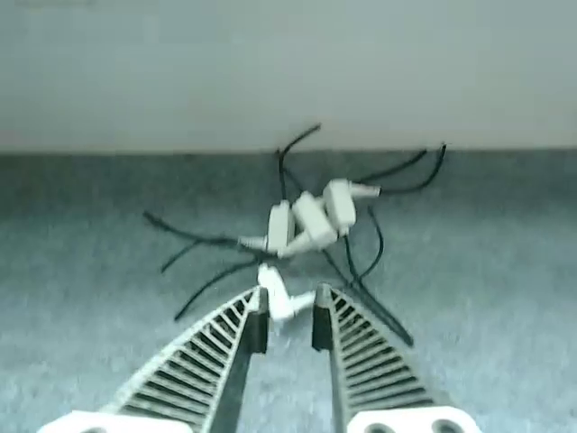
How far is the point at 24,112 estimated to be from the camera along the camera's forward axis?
1.660 ft

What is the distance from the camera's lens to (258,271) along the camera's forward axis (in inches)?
16.80

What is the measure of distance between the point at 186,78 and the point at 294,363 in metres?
0.32

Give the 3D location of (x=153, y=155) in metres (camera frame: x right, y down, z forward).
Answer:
(-0.191, -0.081, 0.539)

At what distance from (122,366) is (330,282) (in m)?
0.21

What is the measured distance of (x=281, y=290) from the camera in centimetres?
38.6

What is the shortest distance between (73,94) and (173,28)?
0.17m

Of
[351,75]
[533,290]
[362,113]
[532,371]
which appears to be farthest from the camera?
[362,113]

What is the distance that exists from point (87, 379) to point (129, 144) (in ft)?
0.98

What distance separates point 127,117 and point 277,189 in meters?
0.21

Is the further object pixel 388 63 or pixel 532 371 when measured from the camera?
pixel 388 63

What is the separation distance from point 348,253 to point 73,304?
0.29 m

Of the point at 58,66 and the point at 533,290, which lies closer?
the point at 533,290

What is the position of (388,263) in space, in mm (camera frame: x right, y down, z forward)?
(92, 48, 414)

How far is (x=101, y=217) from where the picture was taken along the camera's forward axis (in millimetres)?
489

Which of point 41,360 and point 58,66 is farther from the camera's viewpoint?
point 58,66

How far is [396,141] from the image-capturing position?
50.2 centimetres

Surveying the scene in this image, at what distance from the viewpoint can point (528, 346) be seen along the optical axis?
0.35 metres

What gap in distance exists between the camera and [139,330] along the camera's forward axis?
0.40 m

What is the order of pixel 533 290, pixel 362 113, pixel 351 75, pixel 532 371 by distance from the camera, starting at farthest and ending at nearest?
pixel 362 113
pixel 351 75
pixel 533 290
pixel 532 371

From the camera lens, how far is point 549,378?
0.34 m

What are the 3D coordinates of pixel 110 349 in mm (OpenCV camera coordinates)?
(-181, 128, 394)

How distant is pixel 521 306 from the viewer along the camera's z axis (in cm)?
37.5
